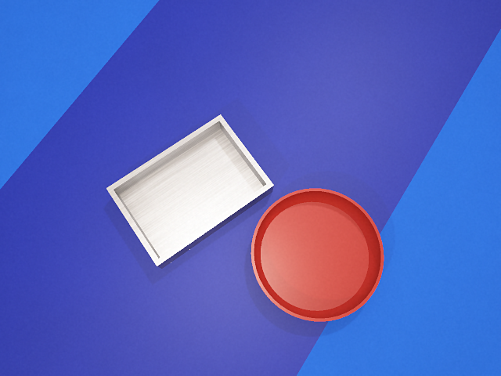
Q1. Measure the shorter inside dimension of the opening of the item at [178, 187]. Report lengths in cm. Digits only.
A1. 5.6

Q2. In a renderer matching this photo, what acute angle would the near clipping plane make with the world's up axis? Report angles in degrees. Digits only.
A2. 75

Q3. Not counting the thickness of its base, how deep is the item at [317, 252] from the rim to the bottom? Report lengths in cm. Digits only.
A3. 1.2

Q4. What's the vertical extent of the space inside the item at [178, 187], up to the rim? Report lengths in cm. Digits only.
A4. 1.4

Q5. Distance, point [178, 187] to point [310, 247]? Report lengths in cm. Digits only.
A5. 10.0

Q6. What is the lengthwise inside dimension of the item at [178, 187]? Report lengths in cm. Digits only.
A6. 8.5

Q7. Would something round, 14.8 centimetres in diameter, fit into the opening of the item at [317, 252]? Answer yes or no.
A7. No.

